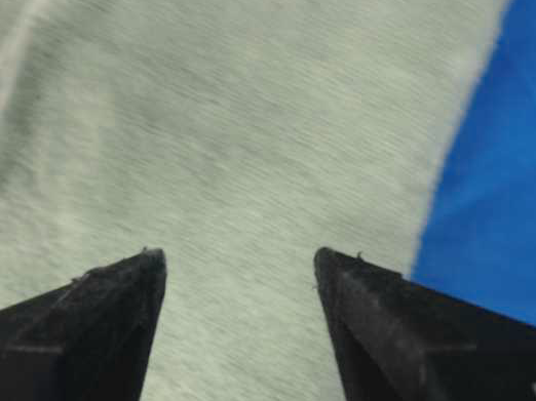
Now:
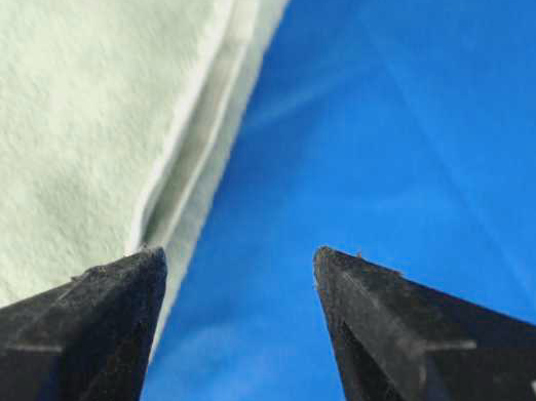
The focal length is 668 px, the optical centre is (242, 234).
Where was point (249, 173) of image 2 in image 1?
hidden
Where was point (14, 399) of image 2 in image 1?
on the gripper
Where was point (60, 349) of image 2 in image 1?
on the gripper
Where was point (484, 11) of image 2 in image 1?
out of view
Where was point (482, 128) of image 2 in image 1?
out of view
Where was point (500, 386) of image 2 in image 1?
on the gripper
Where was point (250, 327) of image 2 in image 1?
out of view
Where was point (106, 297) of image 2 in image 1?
on the gripper
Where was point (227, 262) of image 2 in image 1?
hidden
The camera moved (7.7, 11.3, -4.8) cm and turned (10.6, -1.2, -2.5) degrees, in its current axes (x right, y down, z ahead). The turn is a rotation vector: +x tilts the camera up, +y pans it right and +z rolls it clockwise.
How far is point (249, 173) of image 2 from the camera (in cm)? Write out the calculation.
Match in image 1: hidden, so can't triangulate
Estimated depth ≈ 33.8 cm
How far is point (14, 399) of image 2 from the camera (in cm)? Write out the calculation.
Match in image 1: it moves with the camera, so can't triangulate
Estimated depth ≈ 8.0 cm
